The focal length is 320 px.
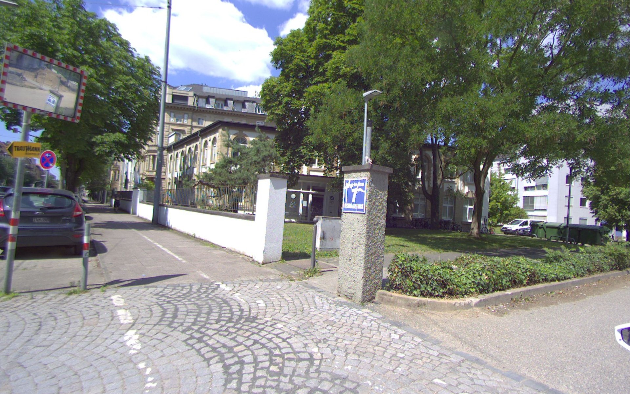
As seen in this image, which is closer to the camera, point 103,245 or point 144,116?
point 103,245

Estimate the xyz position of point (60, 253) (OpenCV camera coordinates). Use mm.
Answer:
(-5766, 1173, 7258)

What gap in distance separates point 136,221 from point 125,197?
42.2ft

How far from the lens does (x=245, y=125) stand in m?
27.8

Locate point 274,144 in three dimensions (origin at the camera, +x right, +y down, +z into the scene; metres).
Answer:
(-3.09, -3.77, 23.08)

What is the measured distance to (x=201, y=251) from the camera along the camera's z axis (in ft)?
26.5

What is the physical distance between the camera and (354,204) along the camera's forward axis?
189 inches

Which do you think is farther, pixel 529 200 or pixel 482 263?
pixel 529 200

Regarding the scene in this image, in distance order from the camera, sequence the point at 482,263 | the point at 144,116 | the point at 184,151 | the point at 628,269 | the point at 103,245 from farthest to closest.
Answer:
the point at 184,151, the point at 144,116, the point at 628,269, the point at 103,245, the point at 482,263

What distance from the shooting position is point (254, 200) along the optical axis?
24.5 feet

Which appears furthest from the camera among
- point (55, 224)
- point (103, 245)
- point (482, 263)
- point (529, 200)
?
point (529, 200)

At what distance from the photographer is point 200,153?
31.5 m

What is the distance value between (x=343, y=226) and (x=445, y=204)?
93.6 feet

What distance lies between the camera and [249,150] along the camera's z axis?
2095 cm

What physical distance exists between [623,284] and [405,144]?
6.49 meters

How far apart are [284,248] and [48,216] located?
206 inches

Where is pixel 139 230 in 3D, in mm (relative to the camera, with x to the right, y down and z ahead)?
(-6721, 1124, 12216)

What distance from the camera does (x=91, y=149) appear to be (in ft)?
78.7

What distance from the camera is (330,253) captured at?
8.80 meters

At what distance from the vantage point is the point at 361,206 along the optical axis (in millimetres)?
4708

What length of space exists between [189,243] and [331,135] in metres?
7.88

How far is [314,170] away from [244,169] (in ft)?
32.9

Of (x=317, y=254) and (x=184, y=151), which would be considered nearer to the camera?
(x=317, y=254)
